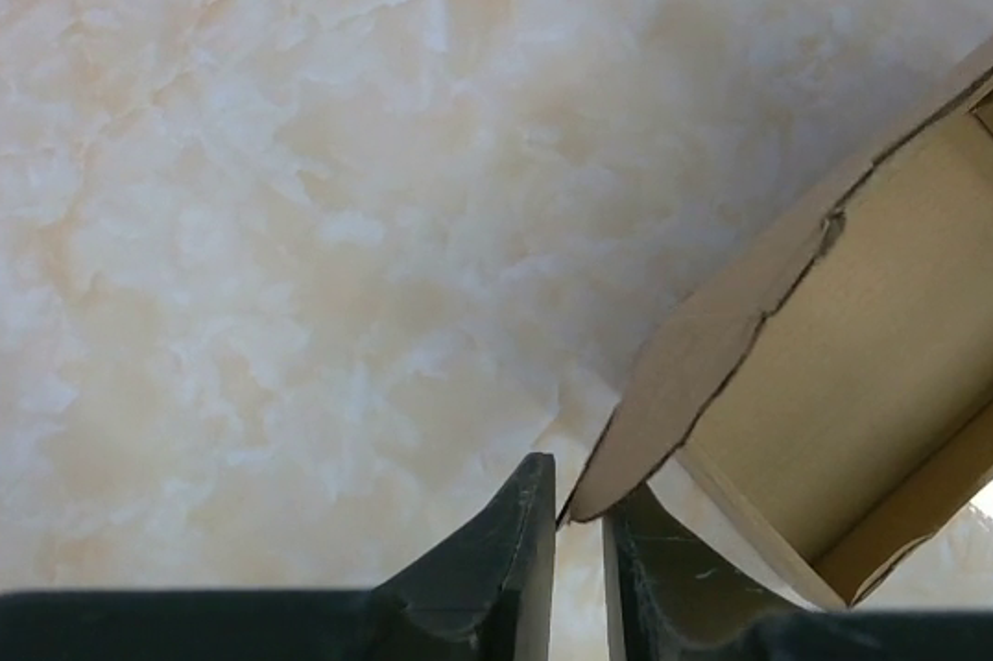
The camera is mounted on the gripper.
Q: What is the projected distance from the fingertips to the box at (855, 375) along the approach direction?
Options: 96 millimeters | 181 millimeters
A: 96 millimeters
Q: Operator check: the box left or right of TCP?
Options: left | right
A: right
